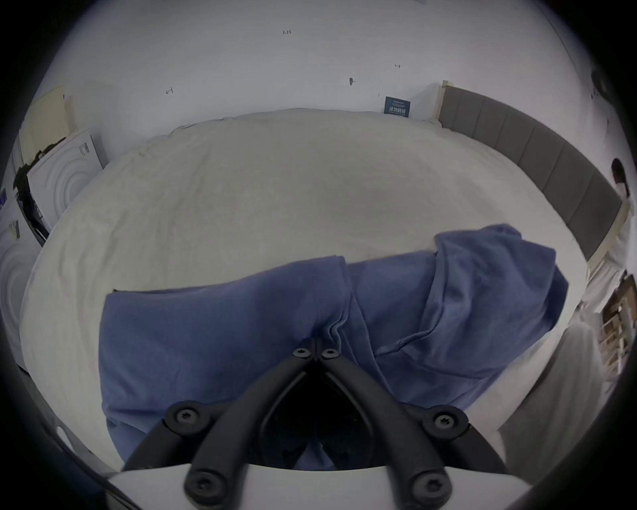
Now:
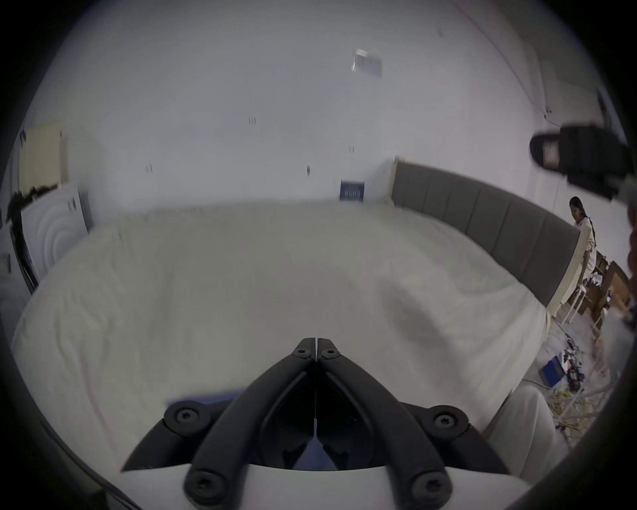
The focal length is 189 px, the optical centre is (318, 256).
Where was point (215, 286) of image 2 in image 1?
[264, 160]
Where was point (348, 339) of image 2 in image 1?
[440, 216]
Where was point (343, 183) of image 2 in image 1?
[388, 99]
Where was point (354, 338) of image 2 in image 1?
[446, 217]
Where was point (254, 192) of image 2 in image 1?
[291, 101]
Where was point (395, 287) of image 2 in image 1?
[468, 185]
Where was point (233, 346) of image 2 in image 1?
[299, 210]
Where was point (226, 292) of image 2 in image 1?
[281, 163]
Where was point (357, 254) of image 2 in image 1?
[421, 150]
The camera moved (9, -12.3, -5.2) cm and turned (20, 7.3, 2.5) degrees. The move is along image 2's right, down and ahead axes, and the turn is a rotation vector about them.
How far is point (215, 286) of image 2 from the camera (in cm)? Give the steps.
Match in image 1: (264, 160)
Lens distortion: too large to triangulate
Depth by eye: about 38.0 cm
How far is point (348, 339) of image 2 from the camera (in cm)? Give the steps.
Match in image 1: (440, 216)
Lens distortion: too large to triangulate
Depth by eye: about 30.7 cm
